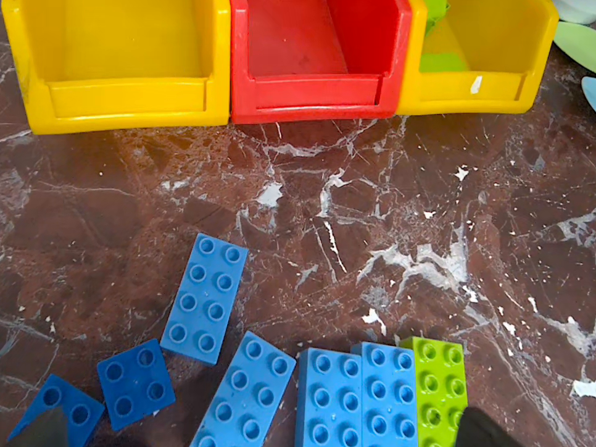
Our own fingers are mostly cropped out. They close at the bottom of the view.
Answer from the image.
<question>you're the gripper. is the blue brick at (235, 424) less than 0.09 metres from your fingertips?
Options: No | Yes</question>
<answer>No</answer>
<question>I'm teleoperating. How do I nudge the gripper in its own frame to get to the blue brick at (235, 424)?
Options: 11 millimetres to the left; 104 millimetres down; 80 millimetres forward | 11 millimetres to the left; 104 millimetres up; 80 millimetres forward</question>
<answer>11 millimetres to the left; 104 millimetres down; 80 millimetres forward</answer>
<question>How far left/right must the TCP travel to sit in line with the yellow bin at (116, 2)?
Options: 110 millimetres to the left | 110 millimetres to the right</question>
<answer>110 millimetres to the left</answer>
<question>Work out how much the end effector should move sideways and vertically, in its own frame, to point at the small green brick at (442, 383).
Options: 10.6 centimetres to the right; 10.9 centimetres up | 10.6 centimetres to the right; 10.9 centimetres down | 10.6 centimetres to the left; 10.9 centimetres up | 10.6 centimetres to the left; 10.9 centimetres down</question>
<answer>10.6 centimetres to the right; 10.9 centimetres down</answer>
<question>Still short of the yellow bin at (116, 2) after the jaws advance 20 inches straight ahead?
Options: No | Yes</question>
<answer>No</answer>
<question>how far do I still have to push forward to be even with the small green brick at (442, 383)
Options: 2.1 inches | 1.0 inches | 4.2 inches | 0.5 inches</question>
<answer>4.2 inches</answer>
